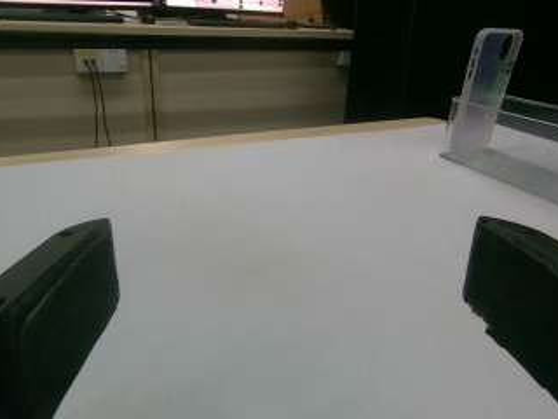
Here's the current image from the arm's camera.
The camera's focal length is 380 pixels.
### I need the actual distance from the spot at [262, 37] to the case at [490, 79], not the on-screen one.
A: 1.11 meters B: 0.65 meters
A

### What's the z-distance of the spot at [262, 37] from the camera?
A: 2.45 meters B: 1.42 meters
B

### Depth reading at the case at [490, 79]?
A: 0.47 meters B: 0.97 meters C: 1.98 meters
A

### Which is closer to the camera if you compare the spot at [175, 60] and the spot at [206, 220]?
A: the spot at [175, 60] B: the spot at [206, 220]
B

